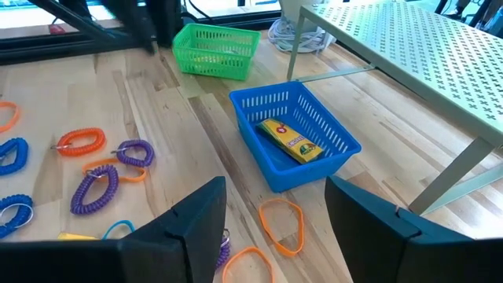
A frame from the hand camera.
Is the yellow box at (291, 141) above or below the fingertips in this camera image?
above
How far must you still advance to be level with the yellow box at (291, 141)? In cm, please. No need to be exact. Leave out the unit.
23
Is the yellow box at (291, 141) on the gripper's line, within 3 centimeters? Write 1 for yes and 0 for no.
0
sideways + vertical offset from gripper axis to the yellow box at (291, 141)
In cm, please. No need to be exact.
right: 4; down: 7
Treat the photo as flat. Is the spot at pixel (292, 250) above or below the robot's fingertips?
below
